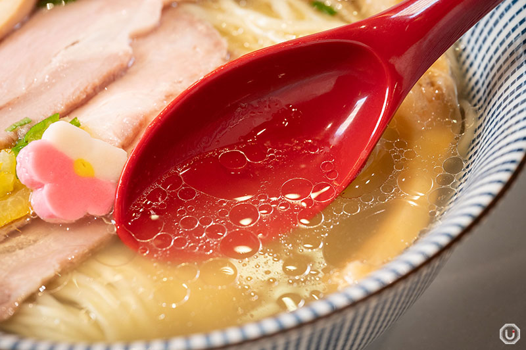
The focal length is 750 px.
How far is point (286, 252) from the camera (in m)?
0.191
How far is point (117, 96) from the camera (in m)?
0.223
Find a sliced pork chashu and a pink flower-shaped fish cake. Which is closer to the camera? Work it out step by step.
Sliced pork chashu: at (154, 77), depth ≈ 23.2 cm
Pink flower-shaped fish cake: at (70, 174), depth ≈ 19.3 cm
Depths: 19.3 < 23.2
Closer to the camera: pink flower-shaped fish cake
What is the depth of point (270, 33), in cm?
25.7
